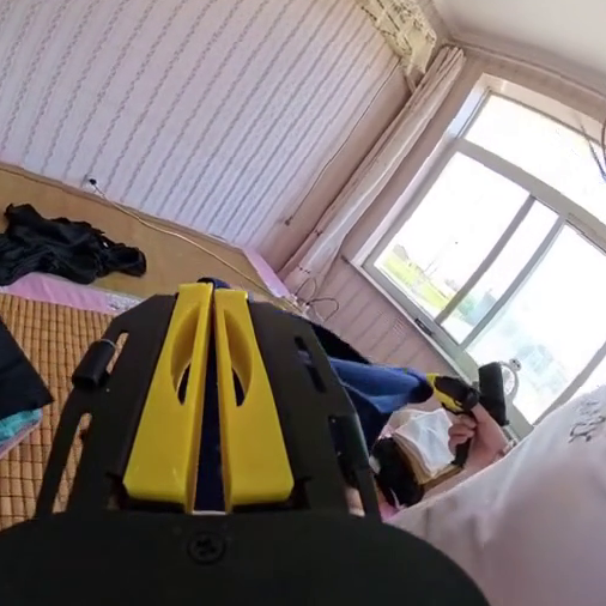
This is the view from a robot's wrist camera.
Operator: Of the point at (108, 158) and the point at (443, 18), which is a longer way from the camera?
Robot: I think the point at (443, 18).
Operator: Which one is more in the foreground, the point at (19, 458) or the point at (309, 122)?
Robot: The point at (19, 458).
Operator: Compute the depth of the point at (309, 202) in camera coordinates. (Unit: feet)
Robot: 8.9 ft.
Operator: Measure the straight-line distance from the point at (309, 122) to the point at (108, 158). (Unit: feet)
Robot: Approximately 4.7 ft.
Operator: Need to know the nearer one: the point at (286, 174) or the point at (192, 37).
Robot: Pretty sure it's the point at (192, 37).
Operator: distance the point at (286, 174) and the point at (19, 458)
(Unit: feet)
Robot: My estimate is 7.8 ft.
